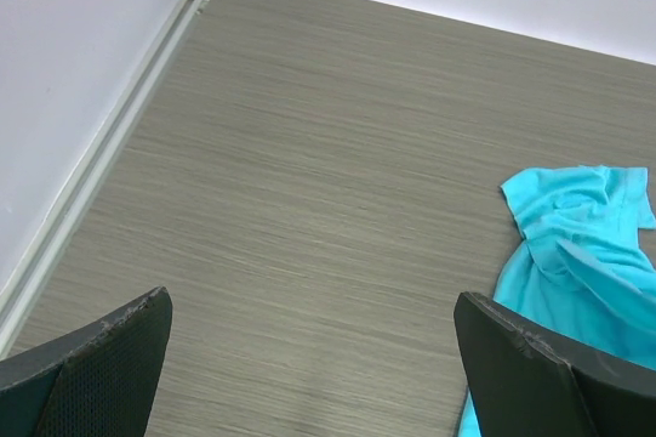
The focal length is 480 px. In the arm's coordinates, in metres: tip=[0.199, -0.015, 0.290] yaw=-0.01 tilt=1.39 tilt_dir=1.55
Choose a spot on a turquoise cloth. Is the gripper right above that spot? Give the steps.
Turquoise cloth: pixel (579, 277)
Where the gripper would land: (298, 435)
Error right in the picture ≈ 0.265 m
Error up in the picture ≈ 0.139 m
Picture right, in the arm's axes = (cos(yaw), sin(yaw)) = (cos(-0.01), sin(-0.01)) = (1.000, -0.010)
Picture up, in the arm's axes = (-sin(yaw), cos(yaw)) = (0.010, 1.000)
Move = error right * picture right + error up * picture up = 0.265 * (1.000, -0.010) + 0.139 * (0.010, 1.000) = (0.266, 0.136) m
New position = tip + move = (0.199, -0.015) + (0.266, 0.136) = (0.465, 0.121) m
Length of the move = sqrt(0.266^2 + 0.136^2) = 0.299 m
Lined up (within 0.02 m)? 0.299 >= 0.02, so no
